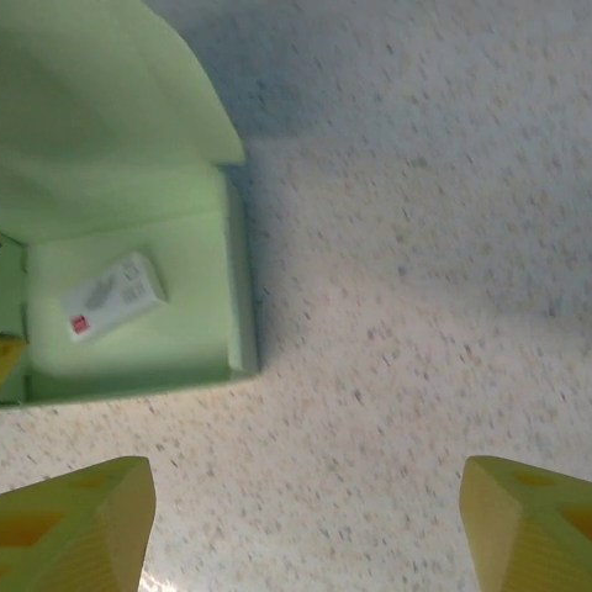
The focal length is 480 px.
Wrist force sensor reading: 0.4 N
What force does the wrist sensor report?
0.4 N
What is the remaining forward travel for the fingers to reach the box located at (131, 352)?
16.5 centimeters
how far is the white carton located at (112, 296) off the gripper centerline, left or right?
left 10.5 centimeters
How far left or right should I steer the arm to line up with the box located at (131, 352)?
left 9.8 centimeters
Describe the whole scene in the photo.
An open, light green box sits at the left with a small white packet-like item inside it. The rest of the view is mostly a speckled pale surface, with two gripper fingers showing at the bottom corners.
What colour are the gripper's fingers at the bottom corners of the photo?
Yellow-green
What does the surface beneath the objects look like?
It is a pale surface speckled with small brown and grey flecks.
